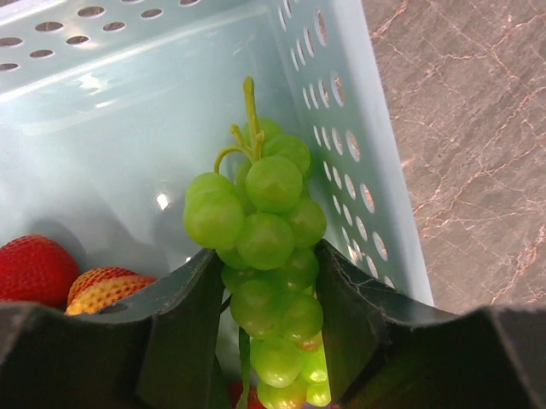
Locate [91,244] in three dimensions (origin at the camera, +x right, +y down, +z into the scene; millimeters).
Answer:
(-91, 19, 167)

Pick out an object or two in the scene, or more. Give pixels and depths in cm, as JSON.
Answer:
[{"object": "light-blue basket", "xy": [128, 128], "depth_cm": 15.2}]

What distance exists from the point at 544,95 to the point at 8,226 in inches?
10.37

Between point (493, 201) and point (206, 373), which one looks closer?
point (206, 373)

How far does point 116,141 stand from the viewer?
0.503 feet

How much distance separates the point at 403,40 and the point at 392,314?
0.125 meters

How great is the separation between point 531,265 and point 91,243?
0.749ft

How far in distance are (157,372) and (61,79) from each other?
0.140m

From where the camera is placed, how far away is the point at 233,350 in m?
0.184

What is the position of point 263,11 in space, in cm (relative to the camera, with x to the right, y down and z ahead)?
(-0.4, -8.3, 14.0)

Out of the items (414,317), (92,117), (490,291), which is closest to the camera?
(414,317)

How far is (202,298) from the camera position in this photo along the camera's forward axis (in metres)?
0.099

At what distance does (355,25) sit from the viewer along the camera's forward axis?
2.65 inches

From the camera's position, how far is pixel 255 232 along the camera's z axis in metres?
0.112

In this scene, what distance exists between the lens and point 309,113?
0.137 meters

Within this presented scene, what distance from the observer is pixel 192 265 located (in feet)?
0.358

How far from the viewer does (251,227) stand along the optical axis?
4.45 inches

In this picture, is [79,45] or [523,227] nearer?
[79,45]
